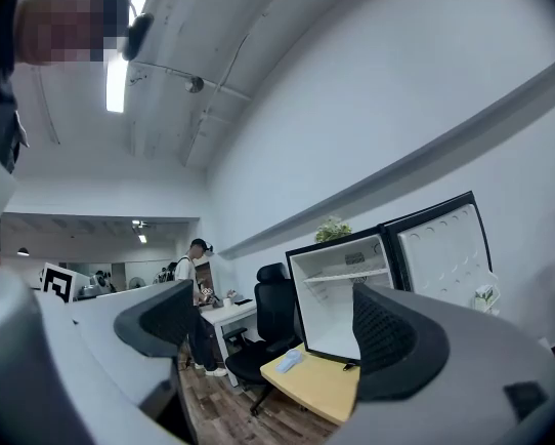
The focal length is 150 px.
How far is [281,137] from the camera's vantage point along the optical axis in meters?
1.22

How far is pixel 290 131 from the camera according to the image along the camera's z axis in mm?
1134

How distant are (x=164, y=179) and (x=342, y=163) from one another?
2741 millimetres

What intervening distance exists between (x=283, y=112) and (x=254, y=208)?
0.95 metres

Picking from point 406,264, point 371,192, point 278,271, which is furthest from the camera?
point 278,271

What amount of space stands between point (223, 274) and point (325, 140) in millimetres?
2362

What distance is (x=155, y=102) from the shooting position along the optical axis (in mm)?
1273

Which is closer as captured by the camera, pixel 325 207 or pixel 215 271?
pixel 325 207

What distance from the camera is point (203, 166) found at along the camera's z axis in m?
2.71

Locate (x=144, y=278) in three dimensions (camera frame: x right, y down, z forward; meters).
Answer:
(-3.701, 1.635, 3.429)

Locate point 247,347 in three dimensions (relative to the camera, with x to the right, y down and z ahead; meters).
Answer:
(-0.255, 1.101, 1.157)

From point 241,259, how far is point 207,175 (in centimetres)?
175.4

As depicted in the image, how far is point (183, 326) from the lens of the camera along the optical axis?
6.7 cm

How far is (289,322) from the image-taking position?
1.18 meters

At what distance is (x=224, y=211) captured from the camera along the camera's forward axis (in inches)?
82.03

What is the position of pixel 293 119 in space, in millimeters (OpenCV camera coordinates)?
(134, -831, 1100)

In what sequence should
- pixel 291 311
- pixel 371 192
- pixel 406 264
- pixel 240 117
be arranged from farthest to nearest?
pixel 240 117
pixel 291 311
pixel 371 192
pixel 406 264

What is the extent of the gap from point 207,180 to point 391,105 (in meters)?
2.92

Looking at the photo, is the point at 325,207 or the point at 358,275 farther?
the point at 325,207

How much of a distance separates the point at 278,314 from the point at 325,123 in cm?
154.2

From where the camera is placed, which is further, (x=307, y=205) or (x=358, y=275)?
(x=307, y=205)

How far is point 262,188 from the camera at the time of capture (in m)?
1.42

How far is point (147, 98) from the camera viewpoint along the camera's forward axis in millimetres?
1187
